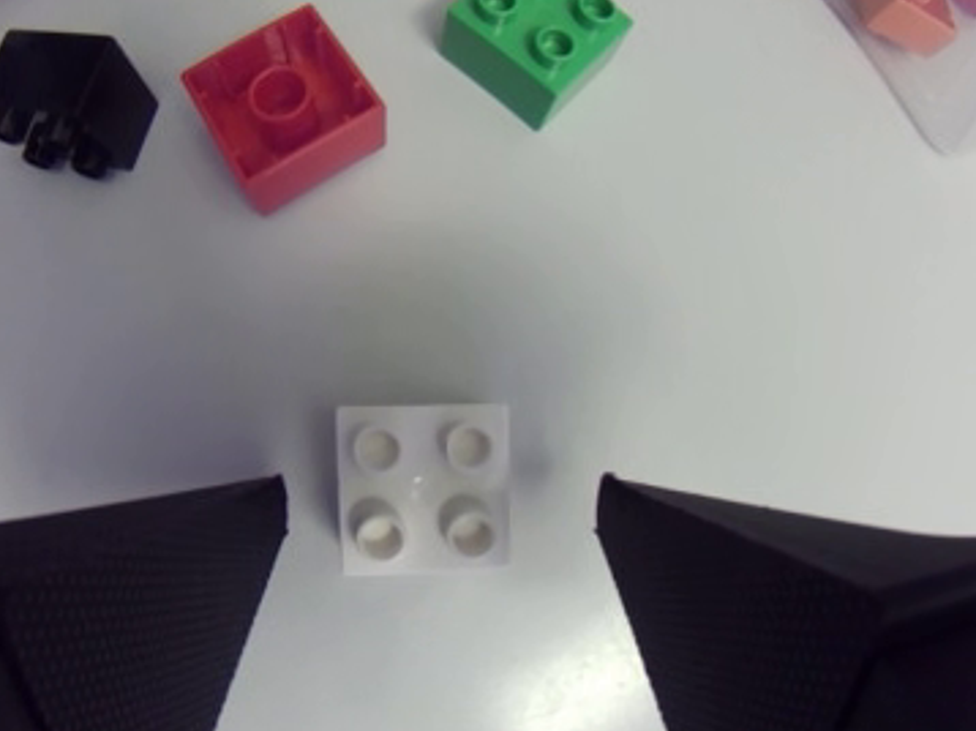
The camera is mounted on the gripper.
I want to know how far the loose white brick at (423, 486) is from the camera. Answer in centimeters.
roughly 10.9 centimeters
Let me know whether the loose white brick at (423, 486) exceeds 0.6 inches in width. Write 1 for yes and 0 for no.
1
